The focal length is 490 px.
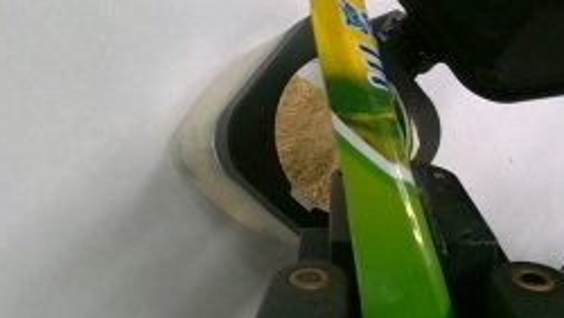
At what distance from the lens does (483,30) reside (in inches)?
6.33

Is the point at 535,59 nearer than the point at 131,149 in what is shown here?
Yes

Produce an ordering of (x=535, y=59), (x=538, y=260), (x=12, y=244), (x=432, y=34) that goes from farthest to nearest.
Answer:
(x=538, y=260), (x=12, y=244), (x=432, y=34), (x=535, y=59)

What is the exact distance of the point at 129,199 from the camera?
223 mm

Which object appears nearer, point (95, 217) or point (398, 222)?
point (398, 222)

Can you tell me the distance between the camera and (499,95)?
0.179 m

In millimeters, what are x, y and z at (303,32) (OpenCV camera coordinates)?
(8, -43, 171)

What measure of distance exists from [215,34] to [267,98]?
91 mm

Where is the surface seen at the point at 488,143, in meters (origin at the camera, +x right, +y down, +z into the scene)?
(0.139, -0.011, 0.319)

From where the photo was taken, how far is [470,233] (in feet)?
0.271

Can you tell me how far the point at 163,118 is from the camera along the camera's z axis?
0.230 metres

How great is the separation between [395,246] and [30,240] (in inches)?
6.88

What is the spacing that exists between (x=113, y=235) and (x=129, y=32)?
88 mm

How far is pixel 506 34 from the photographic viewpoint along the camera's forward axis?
15.6 centimetres

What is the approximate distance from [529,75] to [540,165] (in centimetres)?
20.9

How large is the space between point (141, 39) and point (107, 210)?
7.6 centimetres

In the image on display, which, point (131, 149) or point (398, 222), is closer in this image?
point (398, 222)

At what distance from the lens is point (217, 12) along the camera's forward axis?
242 mm

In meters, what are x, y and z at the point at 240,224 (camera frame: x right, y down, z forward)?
(-0.020, 0.033, 0.245)

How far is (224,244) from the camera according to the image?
0.241 meters

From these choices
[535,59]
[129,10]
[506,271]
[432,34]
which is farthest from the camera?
[129,10]

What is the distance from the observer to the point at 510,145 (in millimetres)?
328

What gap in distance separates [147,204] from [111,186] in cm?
1.7
